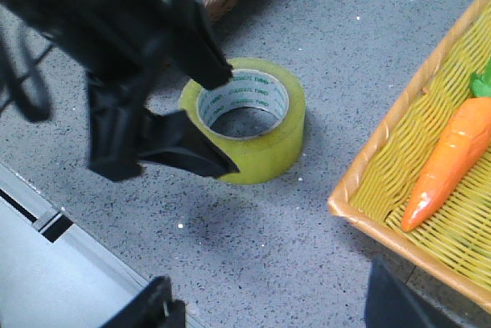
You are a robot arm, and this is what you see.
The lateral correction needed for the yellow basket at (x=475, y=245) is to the right.
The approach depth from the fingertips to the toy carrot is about 23.4 centimetres.
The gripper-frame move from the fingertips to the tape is 0.7 centimetres left, 2.8 centimetres up and 29.9 centimetres forward.
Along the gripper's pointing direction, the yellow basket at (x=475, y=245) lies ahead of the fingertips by 19.0 centimetres.
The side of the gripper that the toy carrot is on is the right.
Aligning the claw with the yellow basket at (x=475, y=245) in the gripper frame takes 16.0 centimetres right and 8.2 centimetres down.
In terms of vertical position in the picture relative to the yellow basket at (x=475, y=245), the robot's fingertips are further down.
